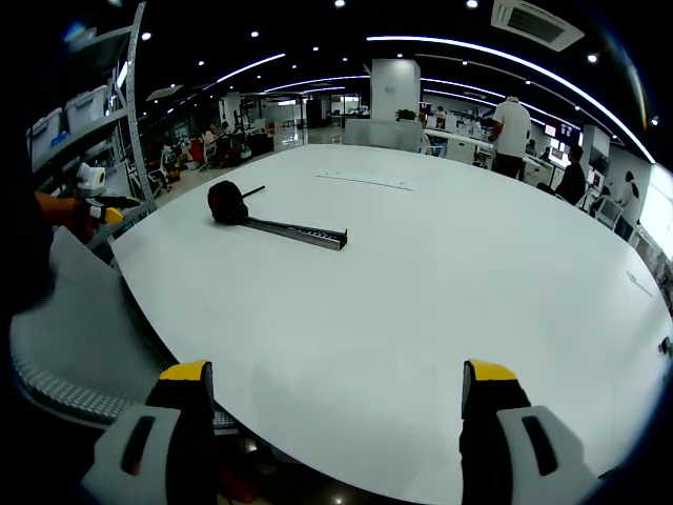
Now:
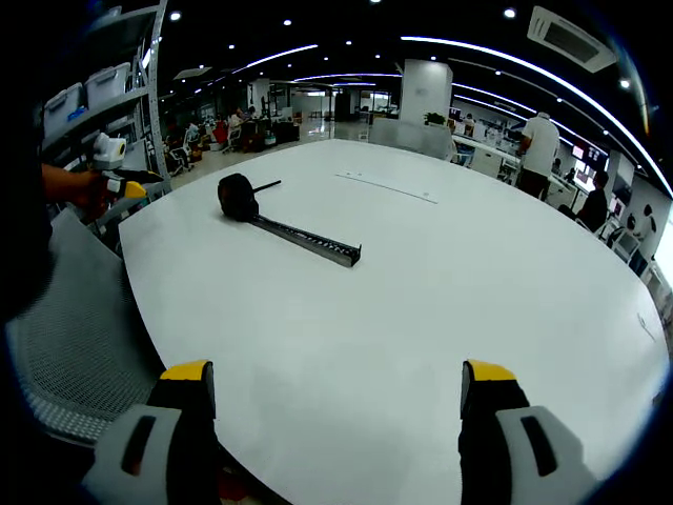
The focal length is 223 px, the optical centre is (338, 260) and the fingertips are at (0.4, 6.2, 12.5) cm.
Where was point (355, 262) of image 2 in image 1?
[343, 246]
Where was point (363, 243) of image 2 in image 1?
[349, 228]
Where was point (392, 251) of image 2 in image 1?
[377, 234]
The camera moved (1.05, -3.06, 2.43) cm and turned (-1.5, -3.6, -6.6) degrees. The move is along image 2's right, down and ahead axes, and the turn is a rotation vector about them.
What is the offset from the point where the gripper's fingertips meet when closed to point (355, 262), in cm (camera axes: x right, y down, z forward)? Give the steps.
Match in image 1: (343, 246)
Lens distortion: small
With the camera's turn undone = (343, 246) rotated by (1.5, 3.6, 6.6) degrees = (359, 242)
Shift in y = 242 - 262 = -20 px
Pixels from centre = 242 - 260 = -18 px
Depth = (focal length * move down - pixels from centre * move ahead) / shift = (223 * (-3.06) - (-18) * 2.43) / (-20) = (-682.38 - (-43.74)) / (-20) = -638.64 / (-20) = 31.9 cm
Right of the camera = (x - centre x) * depth / focal length = (355 - 338) * 31.9 / 223 = 2.4 cm
Down from the camera = (y - centre y) * depth / focal length = (262 - 260) * 31.9 / 223 = 0.3 cm
Offset = (right, down, depth) - fingertips = (2.4, 0.3, 31.9) - (0.4, 6.2, 12.5) = (2.0, -5.9, 19.4) cm
Would the fingertips close on that exact spot? no
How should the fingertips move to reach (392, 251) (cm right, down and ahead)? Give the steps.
Match in image 1: (377, 234)
Lens distortion: small
With the camera's turn undone = (377, 234) rotated by (1.5, 3.6, 6.6) degrees = (395, 233)
Shift in y = 233 - 251 = -18 px
Pixels from centre = 233 - 260 = -27 px
Depth = (focal length * move down - pixels from centre * move ahead) / shift = (223 * (-3.06) - (-27) * 2.43) / (-18) = (-682.38 - (-65.61)) / (-18) = -616.77 / (-18) = 34.3 cm
Right of the camera: about 8.5 cm
Down from the camera: about -1.4 cm
Offset = (right, down, depth) - fingertips = (8.5, -1.4, 34.3) - (0.4, 6.2, 12.5) = (8.1, -7.6, 21.8) cm
Would the fingertips close on that exact spot? no
